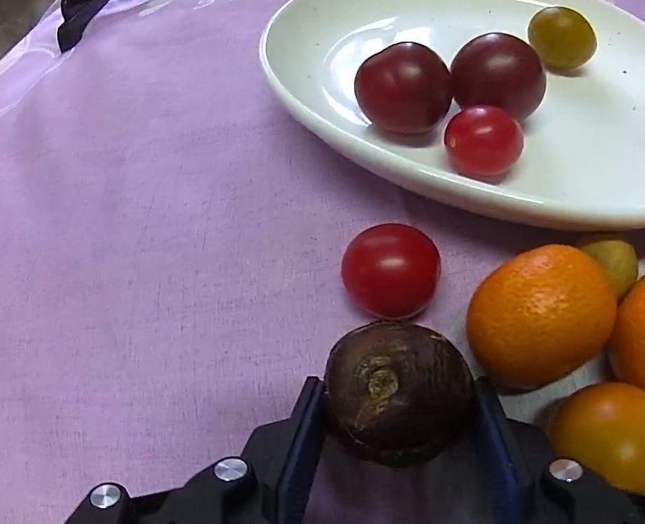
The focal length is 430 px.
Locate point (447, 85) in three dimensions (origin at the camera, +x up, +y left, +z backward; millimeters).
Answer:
(71, -47, -155)

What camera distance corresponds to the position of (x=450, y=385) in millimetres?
102

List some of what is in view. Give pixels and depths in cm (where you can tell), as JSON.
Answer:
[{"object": "brown water chestnut", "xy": [400, 392]}, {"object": "red tomato", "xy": [391, 270], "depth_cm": 12.3}, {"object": "purple tabletop", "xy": [90, 244], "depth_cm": 17.5}]

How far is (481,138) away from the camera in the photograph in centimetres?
14.0

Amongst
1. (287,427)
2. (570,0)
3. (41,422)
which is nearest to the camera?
(287,427)

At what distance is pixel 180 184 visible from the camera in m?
0.19

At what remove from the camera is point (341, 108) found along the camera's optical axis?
19.2cm

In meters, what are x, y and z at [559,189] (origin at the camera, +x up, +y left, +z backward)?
(0.031, -0.094, -0.152)

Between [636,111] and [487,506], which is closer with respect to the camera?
[487,506]

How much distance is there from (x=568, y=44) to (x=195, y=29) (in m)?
0.26

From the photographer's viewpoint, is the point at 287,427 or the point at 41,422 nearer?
the point at 287,427

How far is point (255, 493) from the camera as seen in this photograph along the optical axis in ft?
0.25

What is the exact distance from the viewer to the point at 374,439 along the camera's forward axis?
0.335ft

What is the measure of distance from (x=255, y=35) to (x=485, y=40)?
16.9cm

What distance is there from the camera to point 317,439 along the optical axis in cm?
10.5

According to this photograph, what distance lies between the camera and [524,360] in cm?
9.8

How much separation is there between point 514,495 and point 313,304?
9.3 cm

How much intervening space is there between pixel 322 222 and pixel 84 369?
0.11 metres
